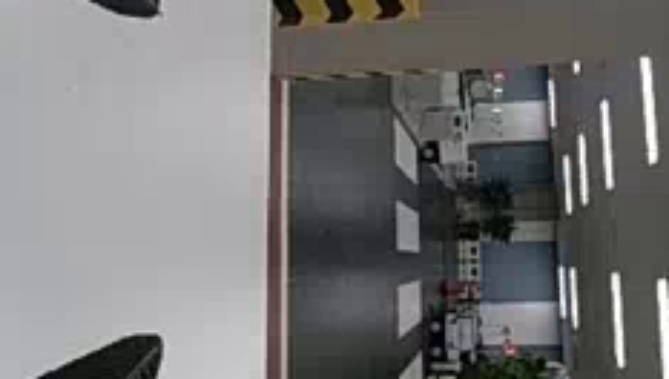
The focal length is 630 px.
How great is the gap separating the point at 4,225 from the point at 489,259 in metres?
10.61

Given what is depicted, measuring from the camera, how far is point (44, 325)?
34.6 centimetres

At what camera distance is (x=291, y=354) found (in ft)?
11.27

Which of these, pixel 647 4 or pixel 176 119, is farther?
pixel 647 4

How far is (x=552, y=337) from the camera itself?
32.292 ft

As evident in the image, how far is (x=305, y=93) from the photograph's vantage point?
383.7 cm

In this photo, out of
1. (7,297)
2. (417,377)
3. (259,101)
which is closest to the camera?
(7,297)

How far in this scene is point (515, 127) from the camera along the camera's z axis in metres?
9.75

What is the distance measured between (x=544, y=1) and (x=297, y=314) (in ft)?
7.12

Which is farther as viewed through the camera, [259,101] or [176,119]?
[259,101]

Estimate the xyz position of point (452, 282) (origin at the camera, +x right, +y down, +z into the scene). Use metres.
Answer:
(2.033, 1.591, 10.533)

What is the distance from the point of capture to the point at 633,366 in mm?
7355

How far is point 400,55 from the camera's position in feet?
8.93

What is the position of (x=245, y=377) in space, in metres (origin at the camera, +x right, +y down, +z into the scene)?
(-0.079, 0.171, 0.586)

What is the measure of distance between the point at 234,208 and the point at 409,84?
677.9cm

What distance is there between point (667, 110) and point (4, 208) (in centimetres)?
609.7

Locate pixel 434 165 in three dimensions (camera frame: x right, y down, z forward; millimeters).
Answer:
(1662, -400, 10053)

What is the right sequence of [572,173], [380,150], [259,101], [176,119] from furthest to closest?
[572,173] → [380,150] → [259,101] → [176,119]

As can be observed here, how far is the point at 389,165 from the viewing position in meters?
6.54

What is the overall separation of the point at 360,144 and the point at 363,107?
13.97 inches

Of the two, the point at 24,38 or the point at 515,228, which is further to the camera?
the point at 515,228

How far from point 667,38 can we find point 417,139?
227.47 inches

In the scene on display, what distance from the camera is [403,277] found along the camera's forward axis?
22.899 feet
